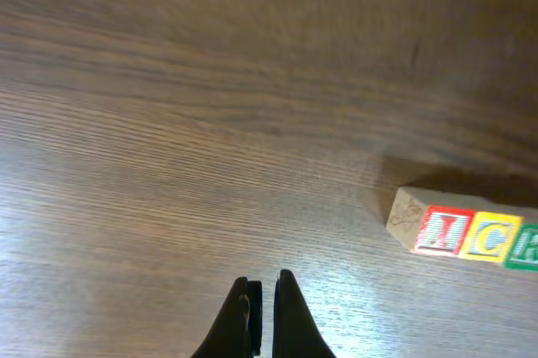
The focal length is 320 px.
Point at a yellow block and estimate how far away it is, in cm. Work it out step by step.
Location: (490, 237)
Edge pixels: (481, 260), (500, 214)
Span in the image = sqrt((500 - 481)**2 + (260 - 214)**2) = 50 px
Actual span ~ 2.9 cm
Distance = focal length * actual span / span in the image = 320 * 2.9 / 50 = 18.6 cm
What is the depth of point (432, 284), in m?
0.228
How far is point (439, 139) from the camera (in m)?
0.193
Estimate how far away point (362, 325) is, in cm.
23.2
